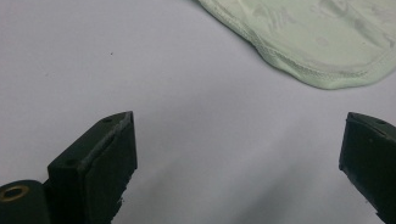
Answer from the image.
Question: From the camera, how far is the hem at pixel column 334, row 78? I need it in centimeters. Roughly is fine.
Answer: 15 cm or so.

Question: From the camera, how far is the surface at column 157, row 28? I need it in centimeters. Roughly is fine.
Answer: The camera is 17 cm from the surface at column 157, row 28.

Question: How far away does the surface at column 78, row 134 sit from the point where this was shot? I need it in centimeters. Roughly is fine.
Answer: Depth: 13 cm.

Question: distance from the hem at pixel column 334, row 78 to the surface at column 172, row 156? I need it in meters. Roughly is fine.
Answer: Somewhere around 0.10 m.

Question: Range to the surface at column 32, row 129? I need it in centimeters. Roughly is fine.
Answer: Estimated at 13 cm.

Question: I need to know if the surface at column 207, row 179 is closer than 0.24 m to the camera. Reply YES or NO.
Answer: YES.

